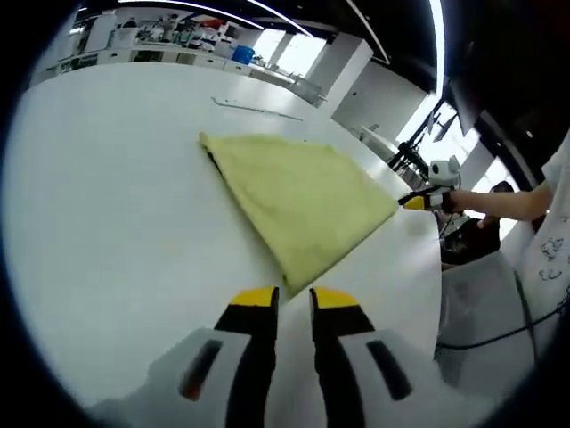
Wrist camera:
What distance separates the spot at pixel <289, 50> from the camera? Give it in centimetres. Reply in plain English.
The z-distance from the camera to the spot at pixel <289, 50> is 456.0 cm.
Find which of the spot at pixel <373, 310> and the spot at pixel <309, 53> lies farther from the camera. Reply in plain English.
Of the spot at pixel <373, 310> and the spot at pixel <309, 53>, the one sitting further away is the spot at pixel <309, 53>.
Could you work out the distance between the spot at pixel <373, 310> and the spot at pixel <309, 53>? Give it in centimetres. Reply in plain English.
The real-world distance between the spot at pixel <373, 310> and the spot at pixel <309, 53> is approximately 640.9 cm.
the depth at the spot at pixel <291, 58>? Give it in centimetres. Reply in plain English.
The spot at pixel <291, 58> sits 461.3 cm from the camera.
Which has the larger distance to the camera, the spot at pixel <404, 155> or the spot at pixel <299, 242>? Reply in plain English.
Of the spot at pixel <404, 155> and the spot at pixel <299, 242>, the one with the larger depth is the spot at pixel <404, 155>.
Is distance camera to the spot at pixel <345, 170> smaller than 20 cm? Yes or no?
No
I'd like to know the distance between the spot at pixel <291, 58> and the spot at pixel <299, 242>. Give it in centimetres. Reply in plain English.
From the spot at pixel <291, 58> to the spot at pixel <299, 242> it is 659.4 cm.
